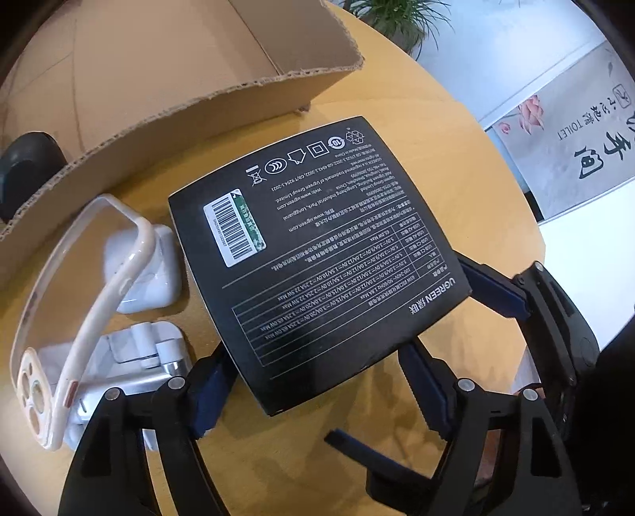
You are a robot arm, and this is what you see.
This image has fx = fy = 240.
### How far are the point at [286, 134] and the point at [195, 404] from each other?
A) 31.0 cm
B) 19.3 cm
B

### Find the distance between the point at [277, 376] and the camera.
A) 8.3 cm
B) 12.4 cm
A

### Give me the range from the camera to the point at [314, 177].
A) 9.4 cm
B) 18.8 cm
A

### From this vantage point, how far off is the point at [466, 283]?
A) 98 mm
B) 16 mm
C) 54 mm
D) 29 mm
A

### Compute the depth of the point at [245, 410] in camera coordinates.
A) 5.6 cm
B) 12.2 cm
B

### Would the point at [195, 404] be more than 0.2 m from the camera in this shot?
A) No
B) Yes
A

